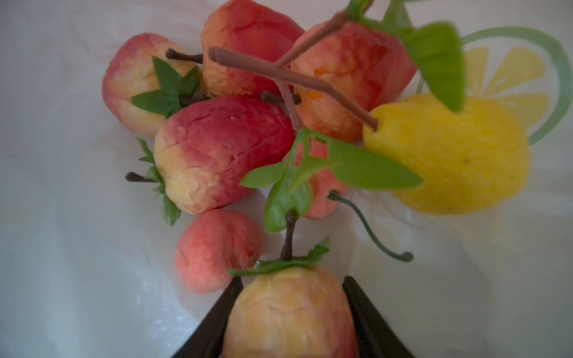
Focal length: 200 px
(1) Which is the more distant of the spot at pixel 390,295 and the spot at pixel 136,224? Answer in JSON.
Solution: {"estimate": "spot at pixel 136,224"}
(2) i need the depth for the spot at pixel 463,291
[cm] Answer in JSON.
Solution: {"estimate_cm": 10.5}
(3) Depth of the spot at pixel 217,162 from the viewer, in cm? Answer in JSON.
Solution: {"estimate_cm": 9.5}
